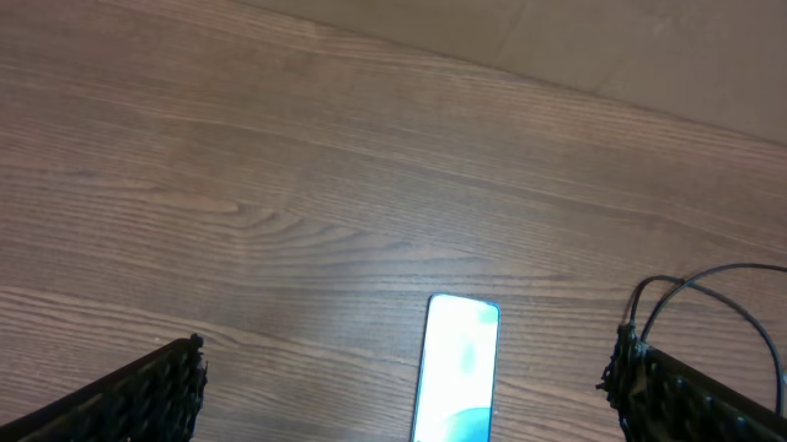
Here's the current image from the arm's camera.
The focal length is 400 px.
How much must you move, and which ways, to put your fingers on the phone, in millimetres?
right: 60 mm / down: 254 mm / forward: 204 mm
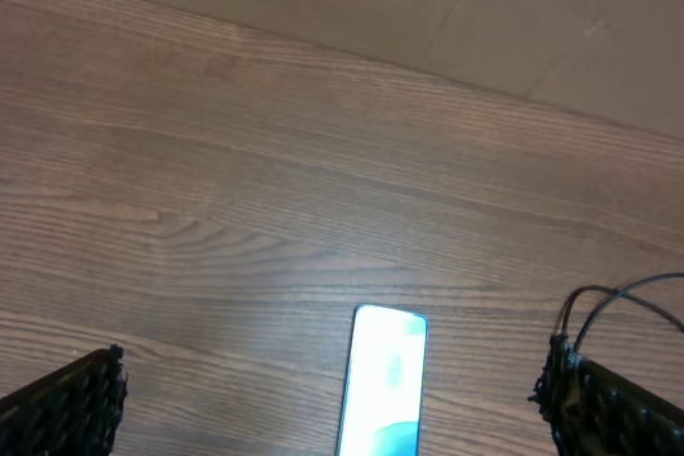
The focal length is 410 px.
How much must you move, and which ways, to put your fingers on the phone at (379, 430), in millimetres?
right: 56 mm / down: 267 mm / forward: 192 mm
